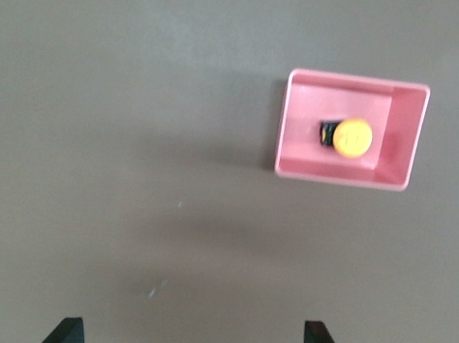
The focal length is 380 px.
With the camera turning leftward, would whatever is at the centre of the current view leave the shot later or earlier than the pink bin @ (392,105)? later
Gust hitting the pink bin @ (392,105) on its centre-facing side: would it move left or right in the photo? right
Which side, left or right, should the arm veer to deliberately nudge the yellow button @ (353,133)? right
